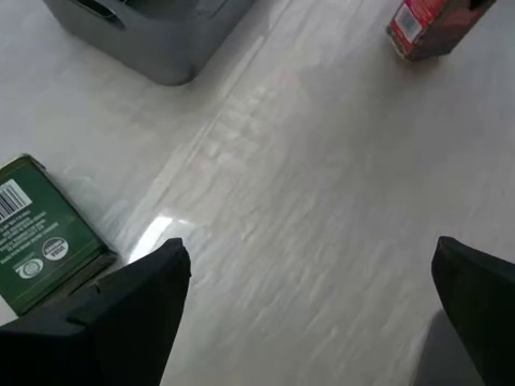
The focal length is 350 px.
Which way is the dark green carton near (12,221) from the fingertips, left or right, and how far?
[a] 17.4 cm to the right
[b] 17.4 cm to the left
[b]
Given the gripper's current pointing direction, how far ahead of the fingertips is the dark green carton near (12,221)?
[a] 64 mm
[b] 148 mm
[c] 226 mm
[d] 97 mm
[d]
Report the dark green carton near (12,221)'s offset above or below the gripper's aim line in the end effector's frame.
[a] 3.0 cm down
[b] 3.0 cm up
[a]
